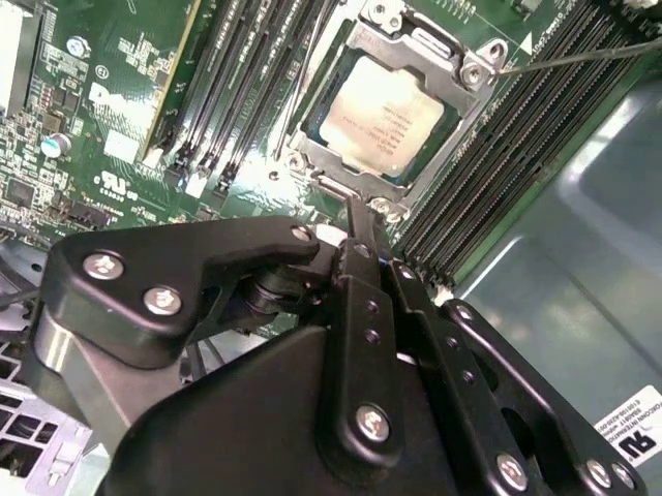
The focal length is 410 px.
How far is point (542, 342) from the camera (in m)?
0.17
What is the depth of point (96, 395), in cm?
6.4
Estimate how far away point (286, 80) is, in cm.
17.2
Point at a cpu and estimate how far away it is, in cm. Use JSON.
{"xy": [380, 114], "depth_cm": 17.4}
